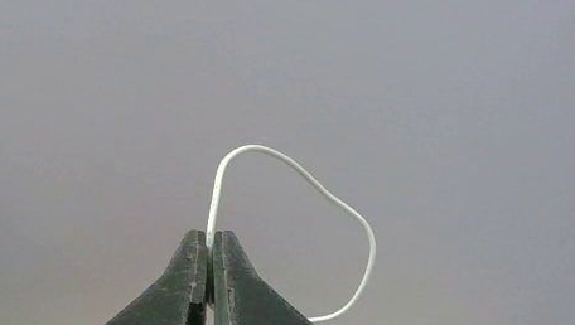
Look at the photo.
extra depth of the surface at (406,127) over the surface at (167,315) (centimetres) ... 55.4
the surface at (259,262) vs the surface at (104,58) nearer ... surface at (104,58)
straight-line distance the surface at (104,58) to the surface at (406,127) (centimetres) ... 34.8
